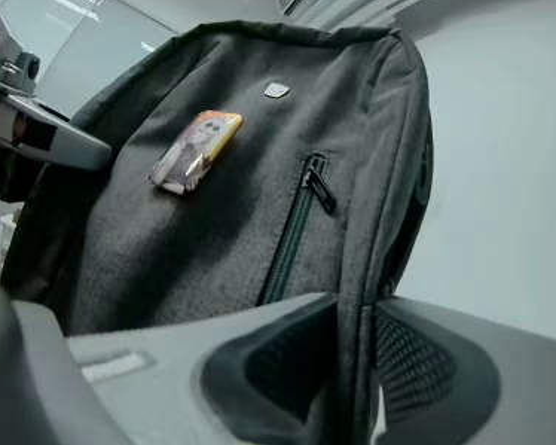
What's the camera's distance to the spot at <350, 277>?

~4.1 in

What's the camera's distance to the spot at <326, 316>?

~3.9 in

What's the camera's distance to the spot at <226, 161>?

~6.3 in

What's the camera's distance to the spot at <379, 40>?

~5.6 in

What's the camera's distance to the spot at <257, 183>?

~6.0 in

What's the camera's distance to the spot at <504, 48>?

~20.2 in

I'd like to know the distance between the spot at <350, 277> and the spot at <189, 40>.

~10.6 in

